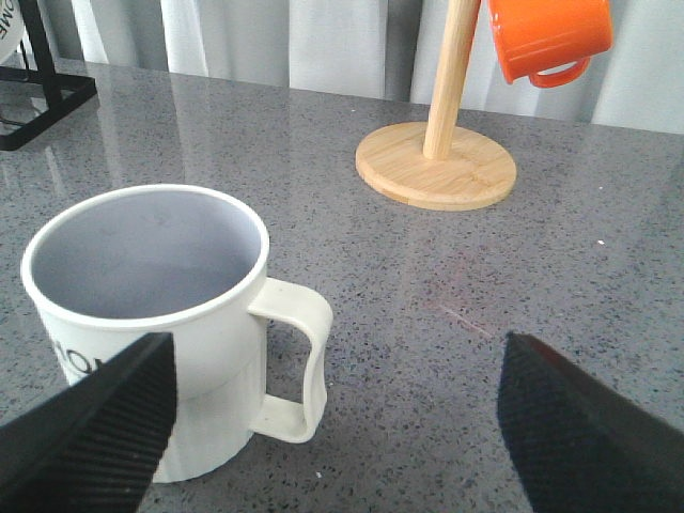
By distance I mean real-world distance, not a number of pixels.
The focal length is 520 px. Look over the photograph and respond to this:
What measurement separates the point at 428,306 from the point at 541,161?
22.1 cm

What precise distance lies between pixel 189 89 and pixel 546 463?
532 mm

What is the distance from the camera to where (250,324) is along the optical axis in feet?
0.618

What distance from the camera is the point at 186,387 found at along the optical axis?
0.596 ft

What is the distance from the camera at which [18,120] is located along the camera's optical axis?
1.492 feet

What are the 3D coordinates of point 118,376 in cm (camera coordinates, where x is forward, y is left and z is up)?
(9.1, 3.8, -2.3)

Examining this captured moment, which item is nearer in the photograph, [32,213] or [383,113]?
[32,213]

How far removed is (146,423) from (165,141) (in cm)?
39.4

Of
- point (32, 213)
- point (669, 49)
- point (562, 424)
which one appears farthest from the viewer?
point (669, 49)

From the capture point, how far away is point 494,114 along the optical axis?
1.758ft

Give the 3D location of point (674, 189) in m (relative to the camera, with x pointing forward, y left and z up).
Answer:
(0.435, -0.275, 0.045)

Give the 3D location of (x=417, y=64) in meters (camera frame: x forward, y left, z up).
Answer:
(0.544, -0.081, 0.185)

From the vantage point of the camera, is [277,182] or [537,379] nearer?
[537,379]

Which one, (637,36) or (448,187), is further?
(637,36)

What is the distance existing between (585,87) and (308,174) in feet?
1.009

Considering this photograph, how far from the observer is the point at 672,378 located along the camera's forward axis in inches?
10.90

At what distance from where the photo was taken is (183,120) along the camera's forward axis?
0.491m

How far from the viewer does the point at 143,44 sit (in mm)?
603

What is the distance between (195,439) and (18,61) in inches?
19.10

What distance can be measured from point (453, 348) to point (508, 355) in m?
0.181

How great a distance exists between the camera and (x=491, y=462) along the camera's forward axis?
9.24 inches

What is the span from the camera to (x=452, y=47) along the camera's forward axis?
380 mm

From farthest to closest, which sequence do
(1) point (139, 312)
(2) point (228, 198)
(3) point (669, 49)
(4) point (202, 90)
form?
(4) point (202, 90), (3) point (669, 49), (1) point (139, 312), (2) point (228, 198)
